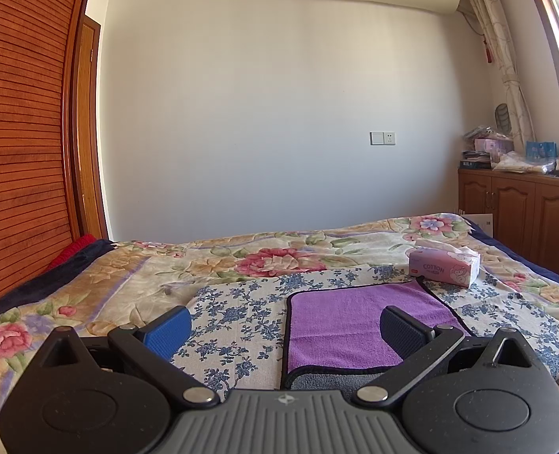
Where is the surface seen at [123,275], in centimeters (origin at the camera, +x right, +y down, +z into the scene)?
(-44.4, 13.4, 74.4)

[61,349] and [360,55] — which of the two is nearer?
[61,349]

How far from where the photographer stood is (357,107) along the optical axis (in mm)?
1749

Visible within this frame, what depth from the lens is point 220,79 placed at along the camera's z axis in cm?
171.0

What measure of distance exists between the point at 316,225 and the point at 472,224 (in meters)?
1.037

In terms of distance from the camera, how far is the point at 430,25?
1.580 metres

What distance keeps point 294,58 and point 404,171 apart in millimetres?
1041

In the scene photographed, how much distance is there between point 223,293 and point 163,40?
1.894 meters

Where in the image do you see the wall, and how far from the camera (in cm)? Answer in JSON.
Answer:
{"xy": [264, 104], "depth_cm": 175.0}

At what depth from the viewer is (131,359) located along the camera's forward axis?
0.235 ft

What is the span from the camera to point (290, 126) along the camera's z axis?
1.782 meters

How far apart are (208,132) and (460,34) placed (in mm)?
2043

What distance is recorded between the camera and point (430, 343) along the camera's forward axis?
0.080 meters

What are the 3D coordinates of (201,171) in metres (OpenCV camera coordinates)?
(-0.508, -0.364, 1.840)

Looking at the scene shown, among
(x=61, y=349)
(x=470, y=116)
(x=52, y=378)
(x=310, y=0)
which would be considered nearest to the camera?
(x=52, y=378)

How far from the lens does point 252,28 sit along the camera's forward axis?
5.346 feet

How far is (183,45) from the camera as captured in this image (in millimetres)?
1647

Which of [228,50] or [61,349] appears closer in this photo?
[61,349]
